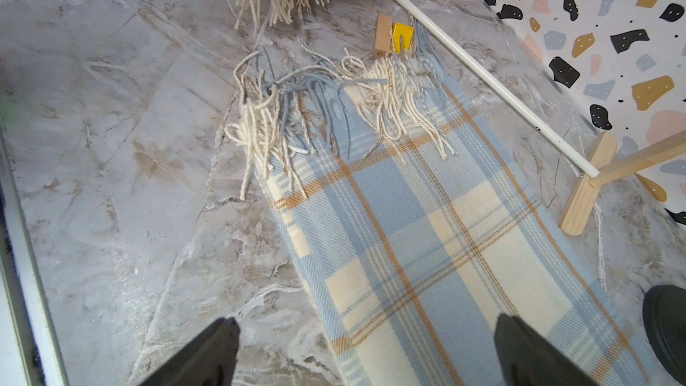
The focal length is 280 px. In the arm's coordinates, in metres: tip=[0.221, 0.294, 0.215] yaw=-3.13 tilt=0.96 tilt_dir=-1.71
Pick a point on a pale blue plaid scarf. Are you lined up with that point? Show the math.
Pale blue plaid scarf: pixel (429, 228)
Going straight down, the gripper lands at: (326, 328)
Gap right in the image ~ 0.109 m
Gap up in the image ~ 0.095 m
Image right, in the arm's axes = (cos(yaw), sin(yaw)) = (cos(-3.13), sin(-3.13)) = (-1.000, -0.012)
Image up, in the arm's axes = (-sin(yaw), cos(yaw)) = (0.012, -1.000)
Move = gap right * image right + gap up * image up = 0.109 * (-1.000, -0.012) + 0.095 * (0.012, -1.000) = (-0.108, -0.096) m
Target = tip + move = (0.221, 0.294) + (-0.108, -0.096) = (0.113, 0.198) m
Length of the move = sqrt((-0.108)**2 + (-0.096)**2) = 0.144 m
Lined up (within 0.02 m)? 0.144 >= 0.02, so no
